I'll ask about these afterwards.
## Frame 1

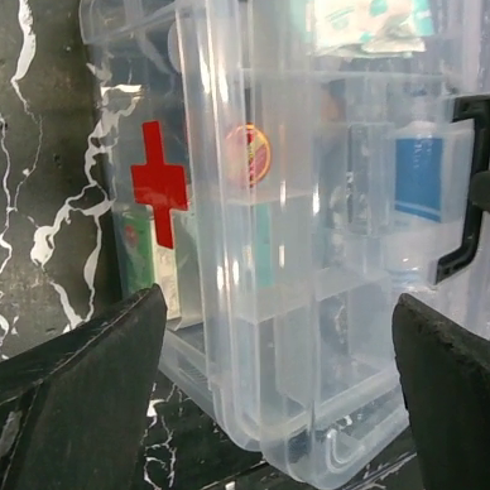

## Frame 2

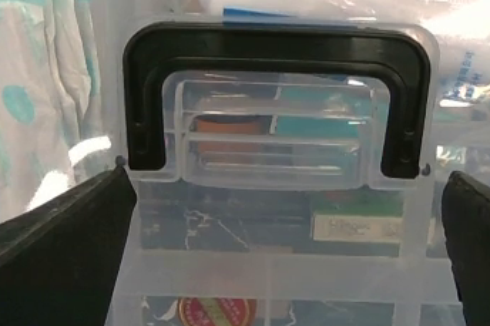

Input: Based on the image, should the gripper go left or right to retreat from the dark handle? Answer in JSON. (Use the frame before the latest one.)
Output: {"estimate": "left"}
